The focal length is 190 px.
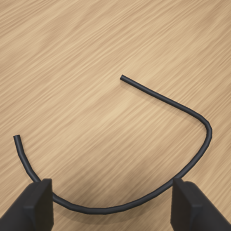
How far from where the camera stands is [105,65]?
233 mm

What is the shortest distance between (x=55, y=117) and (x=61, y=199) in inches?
3.50

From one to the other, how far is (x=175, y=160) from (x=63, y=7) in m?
0.24

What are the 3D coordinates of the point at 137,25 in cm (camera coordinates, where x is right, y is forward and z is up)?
(3.0, 24.7, 11.8)

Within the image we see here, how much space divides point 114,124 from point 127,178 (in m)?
0.06

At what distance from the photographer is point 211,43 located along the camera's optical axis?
0.25 metres

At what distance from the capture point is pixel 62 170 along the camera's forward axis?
0.21 metres

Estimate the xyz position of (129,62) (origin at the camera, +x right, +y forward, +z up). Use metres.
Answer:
(0.018, 0.237, 0.067)

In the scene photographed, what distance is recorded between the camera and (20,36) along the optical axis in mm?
228

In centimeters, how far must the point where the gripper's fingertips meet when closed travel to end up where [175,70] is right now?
19.4

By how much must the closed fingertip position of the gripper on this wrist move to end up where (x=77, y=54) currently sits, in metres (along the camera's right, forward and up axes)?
(-0.046, 0.132, 0.120)

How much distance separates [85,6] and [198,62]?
164mm

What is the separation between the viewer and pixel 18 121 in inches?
8.30

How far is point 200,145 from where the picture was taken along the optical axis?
0.23 m

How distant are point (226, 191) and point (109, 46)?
226 millimetres

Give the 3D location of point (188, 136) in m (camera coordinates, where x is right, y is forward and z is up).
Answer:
(0.089, 0.229, -0.026)

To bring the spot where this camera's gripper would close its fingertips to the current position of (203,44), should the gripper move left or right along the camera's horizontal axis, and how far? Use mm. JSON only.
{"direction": "right", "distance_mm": 120}

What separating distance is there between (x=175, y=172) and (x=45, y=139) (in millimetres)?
155

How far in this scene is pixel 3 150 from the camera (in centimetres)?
20.4

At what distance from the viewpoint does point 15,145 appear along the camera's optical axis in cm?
20.1

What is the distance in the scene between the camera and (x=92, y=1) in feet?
0.81

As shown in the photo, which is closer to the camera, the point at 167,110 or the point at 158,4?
the point at 167,110

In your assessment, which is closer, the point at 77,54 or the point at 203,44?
the point at 77,54
